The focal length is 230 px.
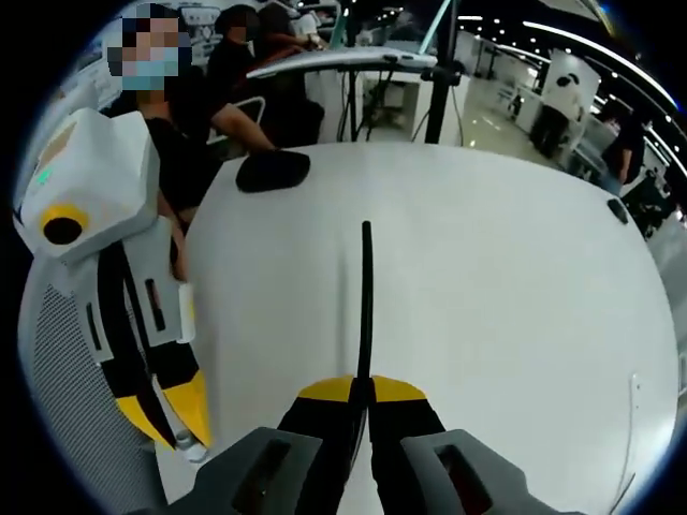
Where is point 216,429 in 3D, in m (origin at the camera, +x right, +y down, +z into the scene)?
(-0.106, 0.126, 0.117)

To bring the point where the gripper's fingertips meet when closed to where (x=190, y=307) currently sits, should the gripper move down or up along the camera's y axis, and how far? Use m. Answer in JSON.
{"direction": "up", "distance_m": 0.041}

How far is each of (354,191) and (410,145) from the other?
0.15 meters

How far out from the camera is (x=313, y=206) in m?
0.24

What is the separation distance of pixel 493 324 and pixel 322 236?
17.6 centimetres

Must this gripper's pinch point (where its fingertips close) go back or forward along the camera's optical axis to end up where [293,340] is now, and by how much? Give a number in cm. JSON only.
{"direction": "forward", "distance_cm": 3.6}

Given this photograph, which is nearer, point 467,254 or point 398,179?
point 467,254

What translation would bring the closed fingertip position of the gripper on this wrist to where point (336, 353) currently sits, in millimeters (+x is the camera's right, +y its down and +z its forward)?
(-17, 1, 31)

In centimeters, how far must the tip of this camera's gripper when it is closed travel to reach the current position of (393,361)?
3.8

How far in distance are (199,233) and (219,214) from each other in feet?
0.12

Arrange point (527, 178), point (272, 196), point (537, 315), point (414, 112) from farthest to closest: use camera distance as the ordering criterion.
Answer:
point (414, 112) → point (527, 178) → point (272, 196) → point (537, 315)

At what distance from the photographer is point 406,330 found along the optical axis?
0.542ft

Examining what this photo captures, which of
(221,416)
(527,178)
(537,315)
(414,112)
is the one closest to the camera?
(221,416)

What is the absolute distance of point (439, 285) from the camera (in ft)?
0.61

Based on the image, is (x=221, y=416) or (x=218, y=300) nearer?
(x=221, y=416)

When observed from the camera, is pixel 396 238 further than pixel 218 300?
Yes

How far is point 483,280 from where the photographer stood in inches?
7.41

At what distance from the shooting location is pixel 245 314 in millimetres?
172

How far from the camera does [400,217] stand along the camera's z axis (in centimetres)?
22.8

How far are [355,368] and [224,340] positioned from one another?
10.8 cm

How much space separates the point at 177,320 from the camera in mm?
86

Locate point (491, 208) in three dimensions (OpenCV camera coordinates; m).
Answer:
(0.173, -0.073, 0.242)

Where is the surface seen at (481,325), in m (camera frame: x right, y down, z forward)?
(0.107, 0.049, 0.165)

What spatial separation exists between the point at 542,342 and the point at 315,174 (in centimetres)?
32.0

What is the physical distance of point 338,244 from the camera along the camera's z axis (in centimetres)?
21.0

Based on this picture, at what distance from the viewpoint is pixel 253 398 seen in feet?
0.44

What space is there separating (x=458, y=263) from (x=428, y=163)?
171 mm
